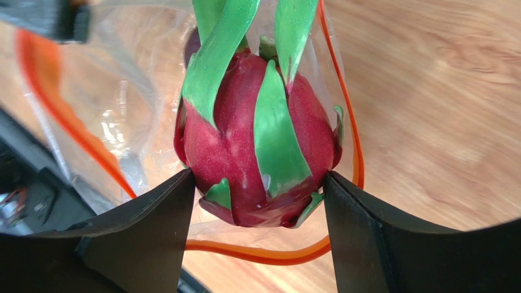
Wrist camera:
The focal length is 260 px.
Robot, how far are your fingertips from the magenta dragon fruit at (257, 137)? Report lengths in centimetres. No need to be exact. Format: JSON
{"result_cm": 4}
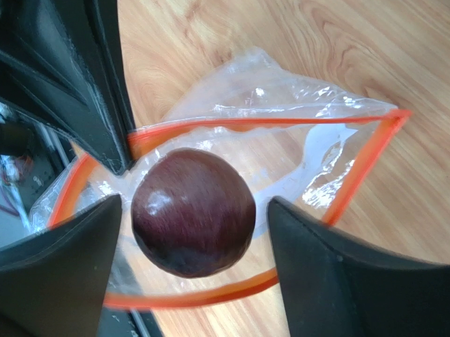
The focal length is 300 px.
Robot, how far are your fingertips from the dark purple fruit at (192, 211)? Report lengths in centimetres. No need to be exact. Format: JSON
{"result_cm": 3}
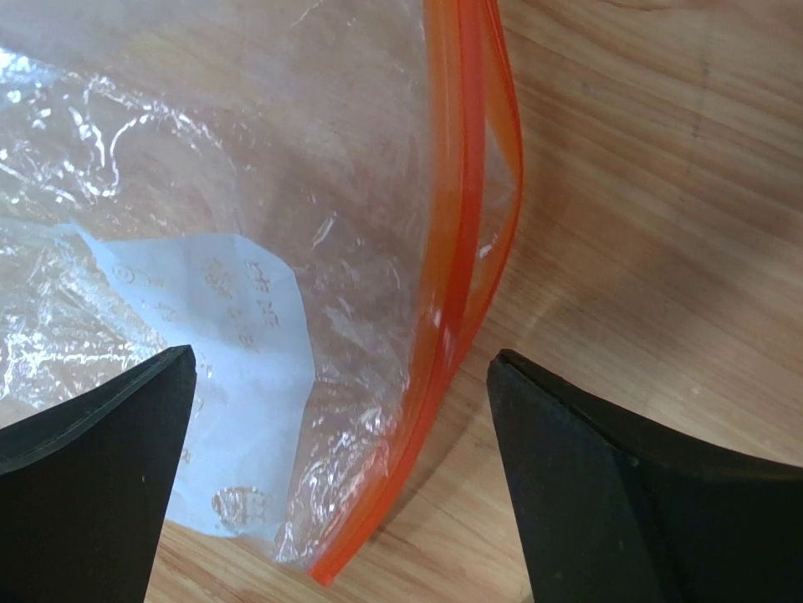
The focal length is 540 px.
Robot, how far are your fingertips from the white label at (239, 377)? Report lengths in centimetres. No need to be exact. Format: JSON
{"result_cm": 7}
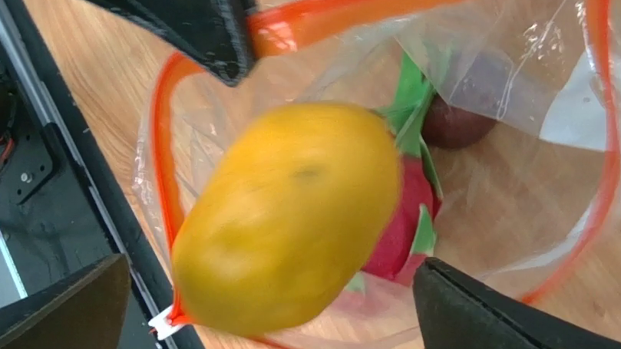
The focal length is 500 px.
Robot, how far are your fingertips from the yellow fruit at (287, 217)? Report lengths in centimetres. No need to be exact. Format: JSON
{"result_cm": 2}
